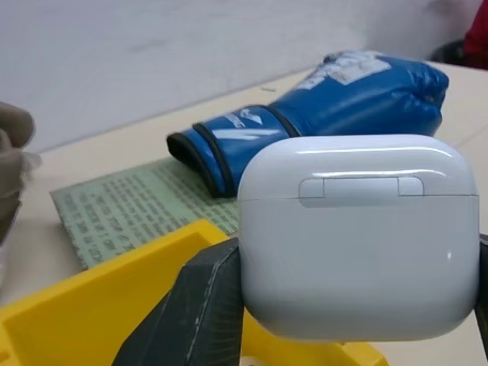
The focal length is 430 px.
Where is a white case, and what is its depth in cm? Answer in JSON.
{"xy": [359, 226], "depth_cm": 8.7}
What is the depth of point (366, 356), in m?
0.158
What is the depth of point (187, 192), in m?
0.374
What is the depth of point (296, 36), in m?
0.809
